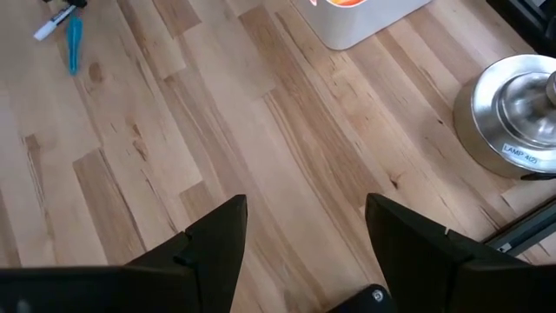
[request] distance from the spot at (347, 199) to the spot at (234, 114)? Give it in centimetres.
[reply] Approx. 16.1 centimeters
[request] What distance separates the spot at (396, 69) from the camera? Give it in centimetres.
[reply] Approx. 33.2 centimeters
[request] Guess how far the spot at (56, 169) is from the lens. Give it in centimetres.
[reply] Approx. 33.3 centimeters
